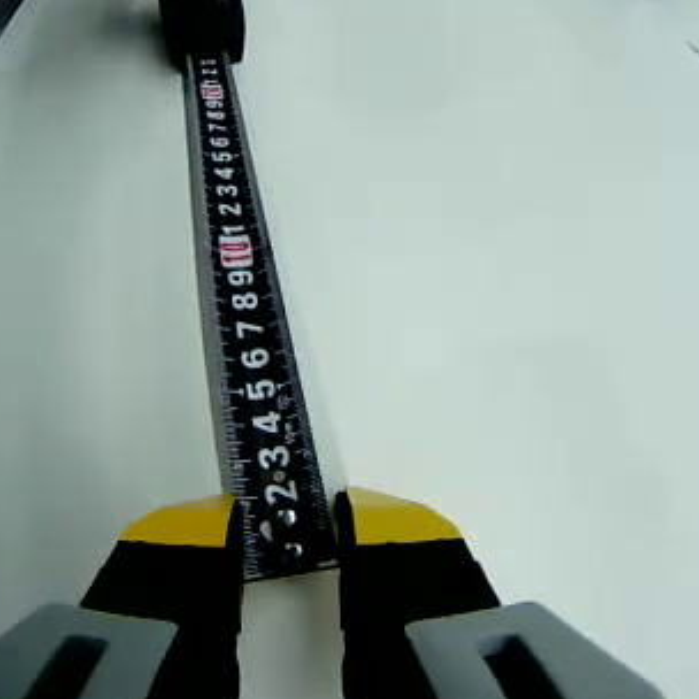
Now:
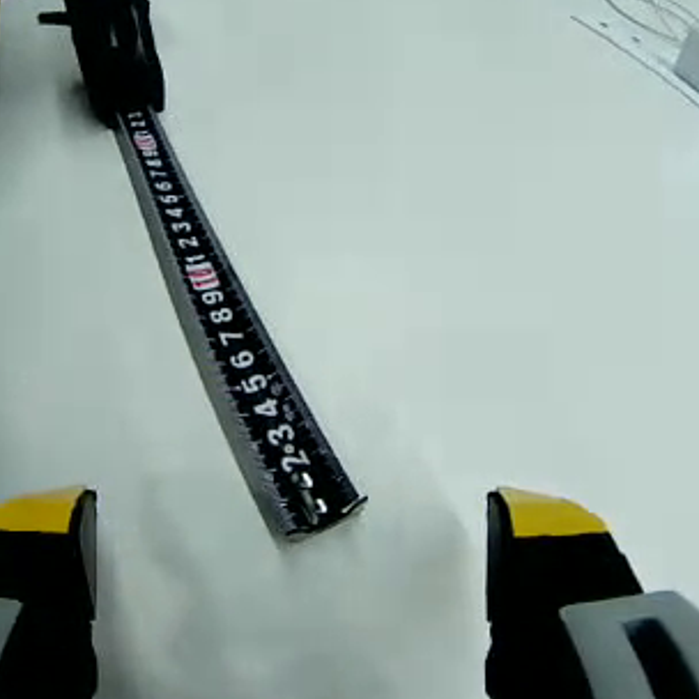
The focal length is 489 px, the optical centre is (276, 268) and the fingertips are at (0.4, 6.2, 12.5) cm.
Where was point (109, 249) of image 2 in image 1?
[150, 198]
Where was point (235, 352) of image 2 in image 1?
[249, 348]
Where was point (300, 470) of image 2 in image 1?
[282, 501]
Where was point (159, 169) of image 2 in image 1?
[220, 122]
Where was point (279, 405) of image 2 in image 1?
[281, 422]
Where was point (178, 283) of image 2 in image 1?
[205, 253]
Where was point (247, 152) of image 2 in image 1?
[320, 121]
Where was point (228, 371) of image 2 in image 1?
[235, 370]
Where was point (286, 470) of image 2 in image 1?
[267, 498]
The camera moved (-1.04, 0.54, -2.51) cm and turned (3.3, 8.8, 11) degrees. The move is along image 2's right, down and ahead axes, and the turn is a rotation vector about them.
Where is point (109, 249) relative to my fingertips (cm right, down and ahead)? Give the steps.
Match in image 1: (150, 198)
Lens distortion: small
Without the rotation = (150, 198) rotated by (-3.3, -8.8, -11) degrees = (58, 257)
Shift in x = 58 - 109 = -51 px
Pixels from centre = 58 - 276 = -218 px
Depth = (focal length * move right - pixels from centre * move ahead) / shift = (489 * (-1.04) - (-218) * (-2.51)) / (-51) = (-508.56 - 547.18) / (-51) = -1055.74 / (-51) = 20.7 cm
Right of the camera ≈ -7.4 cm
Down from the camera ≈ -0.9 cm
Offset = (right, down, depth) - fingertips = (-7.4, -0.9, 20.7) - (0.4, 6.2, 12.5) = (-7.8, -7.1, 8.2) cm
Would the fingertips close on that exact spot? no
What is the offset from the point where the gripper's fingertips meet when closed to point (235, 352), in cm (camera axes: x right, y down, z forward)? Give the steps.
Match in image 1: (249, 348)
Lens distortion: small
Without the rotation = (249, 348) rotated by (-3.3, -8.8, -11) degrees = (191, 390)
Shift in x = 191 - 235 = -44 px
Pixels from centre = 191 - 276 = -85 px
Depth = (focal length * move right - pixels from centre * move ahead) / shift = (489 * (-1.04) - (-85) * (-2.51)) / (-44) = (-508.56 - 213.35) / (-44) = -721.91 / (-44) = 16.4 cm
Right of the camera = (x - centre x) * depth / focal length = (235 - 276) * 16.4 / 489 = -1.4 cm
Down from the camera = (y - centre y) * depth / focal length = (352 - 268) * 16.4 / 489 = 2.8 cm
Offset = (right, down, depth) - fingertips = (-1.4, 2.8, 16.4) - (0.4, 6.2, 12.5) = (-1.8, -3.4, 3.9) cm
Would the fingertips close on that exact spot? no
